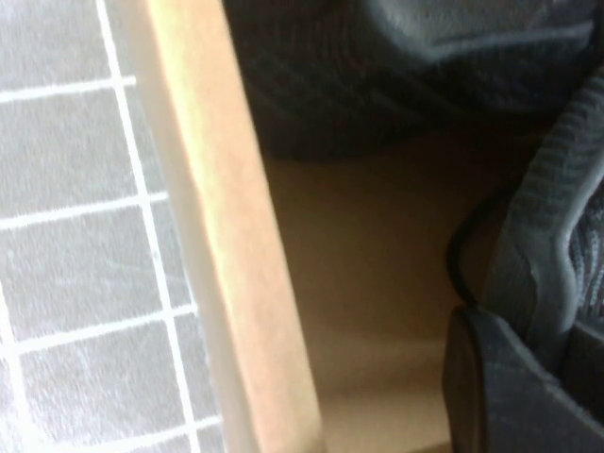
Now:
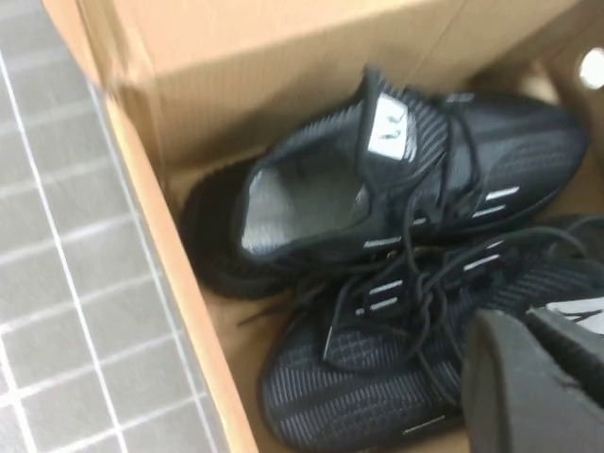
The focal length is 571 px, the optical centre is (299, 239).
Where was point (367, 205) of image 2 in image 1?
out of view
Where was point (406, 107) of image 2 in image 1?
out of view
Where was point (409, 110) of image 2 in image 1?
out of view
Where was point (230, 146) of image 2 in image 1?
out of view
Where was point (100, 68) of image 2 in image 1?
out of view
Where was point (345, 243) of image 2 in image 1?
[546, 63]
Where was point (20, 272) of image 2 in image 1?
out of view
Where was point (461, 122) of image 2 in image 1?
out of view
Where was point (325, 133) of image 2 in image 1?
out of view
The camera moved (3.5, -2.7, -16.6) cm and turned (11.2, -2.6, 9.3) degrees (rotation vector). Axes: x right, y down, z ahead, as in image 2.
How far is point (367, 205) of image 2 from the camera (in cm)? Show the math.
Same point in image 1: out of view, so can't triangulate
Estimated depth ≈ 30.7 cm
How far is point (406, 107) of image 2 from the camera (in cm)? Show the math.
Same point in image 1: out of view, so can't triangulate
Estimated depth ≈ 30.3 cm
